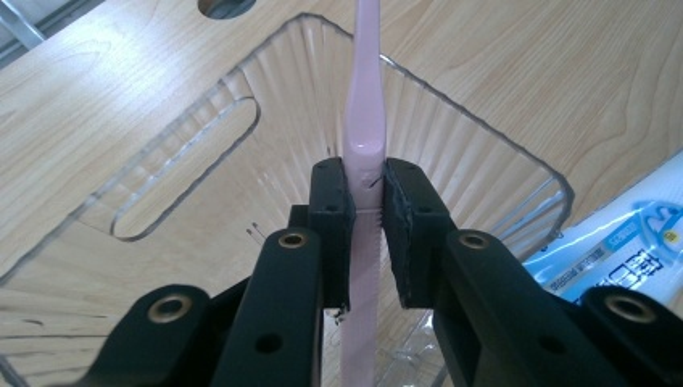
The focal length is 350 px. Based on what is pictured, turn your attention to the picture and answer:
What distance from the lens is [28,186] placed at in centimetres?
22.0

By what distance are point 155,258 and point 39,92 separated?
0.168 meters

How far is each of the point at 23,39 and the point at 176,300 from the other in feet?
5.038

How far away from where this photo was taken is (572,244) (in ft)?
0.551

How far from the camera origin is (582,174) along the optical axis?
0.658 ft

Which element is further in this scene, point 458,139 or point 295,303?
point 458,139

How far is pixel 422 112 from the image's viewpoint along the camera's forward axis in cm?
22.4

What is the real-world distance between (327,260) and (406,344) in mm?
110

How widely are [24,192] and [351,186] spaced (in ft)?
0.770

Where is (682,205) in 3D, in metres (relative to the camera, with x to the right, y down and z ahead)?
(0.157, 0.005, 0.161)

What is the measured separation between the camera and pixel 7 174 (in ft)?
0.734

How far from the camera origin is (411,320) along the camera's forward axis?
0.173m

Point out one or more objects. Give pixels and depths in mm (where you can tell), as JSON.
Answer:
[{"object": "pink toothbrush", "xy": [366, 121], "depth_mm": 94}, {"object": "clear tray", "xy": [451, 121]}]

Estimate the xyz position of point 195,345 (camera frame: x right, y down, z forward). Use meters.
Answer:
(-0.024, 0.025, 0.056)

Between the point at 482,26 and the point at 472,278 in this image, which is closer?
the point at 472,278

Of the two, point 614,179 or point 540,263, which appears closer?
point 540,263

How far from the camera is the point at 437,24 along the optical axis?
256 mm

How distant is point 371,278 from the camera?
0.330ft
